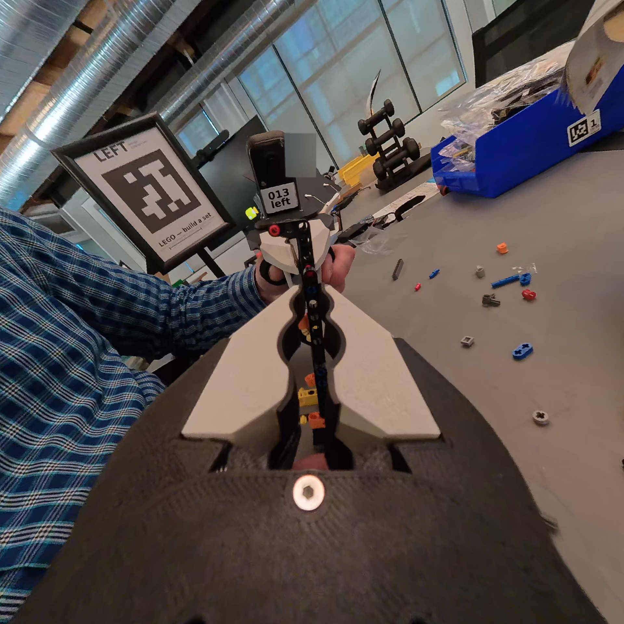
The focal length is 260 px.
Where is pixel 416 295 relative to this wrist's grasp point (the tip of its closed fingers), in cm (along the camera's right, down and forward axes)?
(13.7, -0.7, 19.1)

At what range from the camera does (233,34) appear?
3.409 metres

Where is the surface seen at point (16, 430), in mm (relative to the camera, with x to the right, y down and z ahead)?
(-214, 85, 189)

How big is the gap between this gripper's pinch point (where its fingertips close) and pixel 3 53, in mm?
3476

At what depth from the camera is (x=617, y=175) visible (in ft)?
1.009

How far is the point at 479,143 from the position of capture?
397mm

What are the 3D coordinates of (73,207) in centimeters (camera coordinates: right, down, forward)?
(-391.9, -171.5, 431.0)

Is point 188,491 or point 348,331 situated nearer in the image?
point 188,491

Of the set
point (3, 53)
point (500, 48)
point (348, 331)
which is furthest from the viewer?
point (3, 53)

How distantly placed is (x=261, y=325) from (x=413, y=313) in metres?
0.261

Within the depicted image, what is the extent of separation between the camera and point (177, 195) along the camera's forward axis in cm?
67.6

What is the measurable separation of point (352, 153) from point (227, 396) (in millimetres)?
5379

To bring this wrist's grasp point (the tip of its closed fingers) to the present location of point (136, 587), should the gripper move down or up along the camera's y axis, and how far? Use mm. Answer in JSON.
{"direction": "down", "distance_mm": 56}

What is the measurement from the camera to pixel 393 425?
0.215ft

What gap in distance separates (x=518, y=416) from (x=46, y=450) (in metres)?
0.333

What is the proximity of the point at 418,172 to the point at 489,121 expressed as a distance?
685mm

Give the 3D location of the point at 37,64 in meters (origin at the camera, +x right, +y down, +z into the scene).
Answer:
(-2.266, -2.043, 2.164)

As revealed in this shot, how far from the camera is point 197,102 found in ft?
13.197

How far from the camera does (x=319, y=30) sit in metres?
3.872

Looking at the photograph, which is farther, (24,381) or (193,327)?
(193,327)

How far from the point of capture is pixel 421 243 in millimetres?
469

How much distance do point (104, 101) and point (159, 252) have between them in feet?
11.889

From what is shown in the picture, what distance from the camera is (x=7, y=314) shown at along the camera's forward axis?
8.77 inches

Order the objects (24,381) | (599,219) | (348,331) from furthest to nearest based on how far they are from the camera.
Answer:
(599,219), (24,381), (348,331)

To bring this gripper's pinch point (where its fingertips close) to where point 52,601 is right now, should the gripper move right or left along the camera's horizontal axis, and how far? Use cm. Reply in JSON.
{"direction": "left", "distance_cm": 4.0}

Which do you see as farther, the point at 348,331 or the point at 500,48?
the point at 500,48

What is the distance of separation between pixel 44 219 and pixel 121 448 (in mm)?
6256
